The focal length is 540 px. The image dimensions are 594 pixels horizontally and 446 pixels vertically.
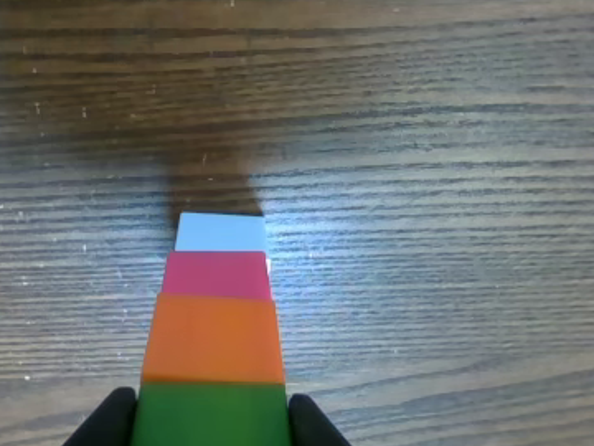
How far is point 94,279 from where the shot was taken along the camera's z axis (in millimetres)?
167

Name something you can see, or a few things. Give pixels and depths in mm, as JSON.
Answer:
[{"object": "stacked cubes", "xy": [210, 346], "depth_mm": 99}]

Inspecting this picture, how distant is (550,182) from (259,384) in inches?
4.75

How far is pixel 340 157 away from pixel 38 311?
110mm

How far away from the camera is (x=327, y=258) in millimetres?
175

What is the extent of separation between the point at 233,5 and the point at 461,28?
0.059m

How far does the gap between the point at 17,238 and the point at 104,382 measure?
63mm

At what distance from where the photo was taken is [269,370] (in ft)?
0.310

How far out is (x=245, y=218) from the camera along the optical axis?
0.163m

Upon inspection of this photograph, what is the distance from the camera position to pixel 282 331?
185mm

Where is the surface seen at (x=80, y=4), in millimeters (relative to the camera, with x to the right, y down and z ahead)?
(-55, -56, 133)

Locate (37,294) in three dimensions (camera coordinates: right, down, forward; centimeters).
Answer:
(-8.6, 2.4, 16.7)

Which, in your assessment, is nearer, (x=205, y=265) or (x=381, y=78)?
(x=205, y=265)

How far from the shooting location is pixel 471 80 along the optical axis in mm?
156

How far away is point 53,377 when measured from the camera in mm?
182

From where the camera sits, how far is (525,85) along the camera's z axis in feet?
0.521

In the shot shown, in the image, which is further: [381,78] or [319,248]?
[319,248]

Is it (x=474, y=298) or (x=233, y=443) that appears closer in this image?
(x=233, y=443)
